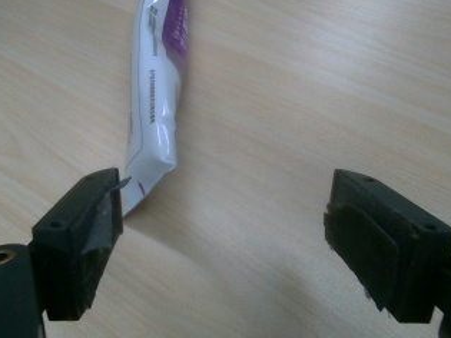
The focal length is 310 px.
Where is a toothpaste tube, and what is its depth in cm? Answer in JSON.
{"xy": [161, 19], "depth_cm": 17.4}
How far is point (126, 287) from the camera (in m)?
0.131
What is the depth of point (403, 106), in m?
0.169
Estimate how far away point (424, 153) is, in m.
0.153
